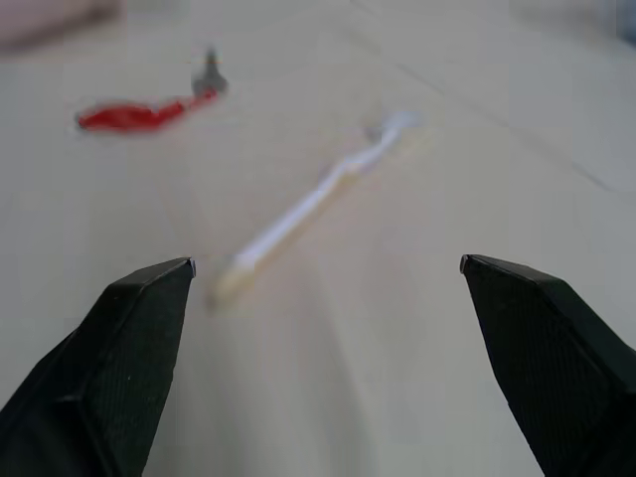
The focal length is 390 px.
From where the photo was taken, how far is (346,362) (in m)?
0.18

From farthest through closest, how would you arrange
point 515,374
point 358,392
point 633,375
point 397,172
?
point 397,172
point 358,392
point 515,374
point 633,375

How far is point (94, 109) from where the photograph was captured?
27.9 centimetres

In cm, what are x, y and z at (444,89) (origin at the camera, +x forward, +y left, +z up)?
(31.4, -10.6, 12.0)

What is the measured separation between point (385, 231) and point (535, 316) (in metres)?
0.16

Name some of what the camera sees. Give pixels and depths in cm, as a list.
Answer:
- toothbrush (307, 205): 24.1 cm

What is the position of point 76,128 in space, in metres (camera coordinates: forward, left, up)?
(0.270, 0.164, 0.076)

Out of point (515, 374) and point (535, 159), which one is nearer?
point (515, 374)

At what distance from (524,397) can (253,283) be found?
0.15 meters

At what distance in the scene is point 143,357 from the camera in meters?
0.07

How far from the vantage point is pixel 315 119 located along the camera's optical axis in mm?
287

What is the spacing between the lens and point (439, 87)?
316 mm

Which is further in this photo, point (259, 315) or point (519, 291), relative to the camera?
point (259, 315)

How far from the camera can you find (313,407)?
17.3 centimetres

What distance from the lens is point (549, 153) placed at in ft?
0.93

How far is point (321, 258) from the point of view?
219 millimetres

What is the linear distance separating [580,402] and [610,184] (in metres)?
0.27

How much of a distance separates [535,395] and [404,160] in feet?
0.70
